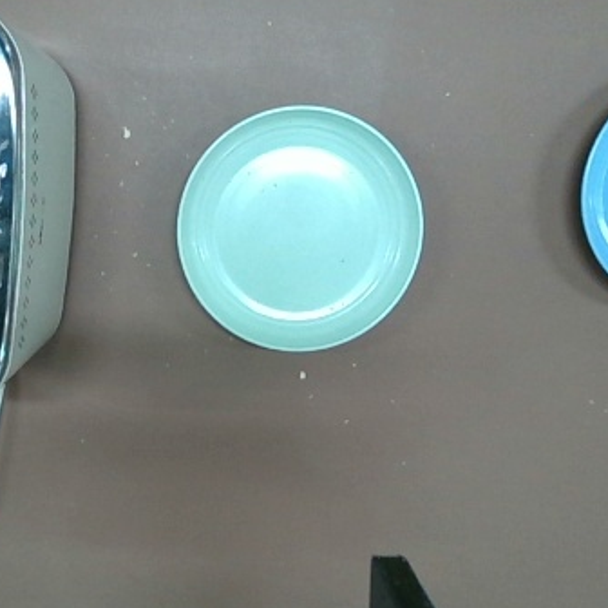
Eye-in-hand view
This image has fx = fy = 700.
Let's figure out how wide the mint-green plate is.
7.8 inches

